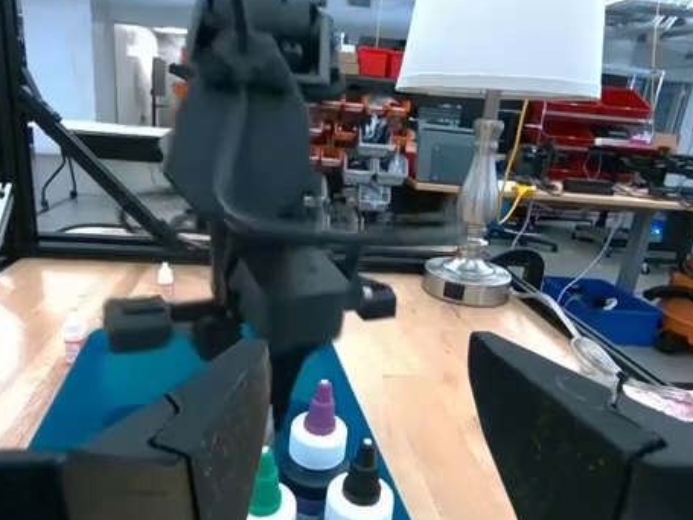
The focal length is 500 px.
Seen from the camera, pixel (285, 324) lies at a depth of 246 millimeters.
The camera's distance to pixel (593, 130) comes out to 3480 millimeters.
From where the picture was taken, pixel (530, 77) is about 559 millimeters away.
Relative to the camera, pixel (98, 17) sits at a depth of 4250 millimeters.
The camera's distance to pixel (107, 442) comes out to 58 millimeters.
Depth comparison of pixel (108, 409) and pixel (539, 48): the farther is pixel (539, 48).
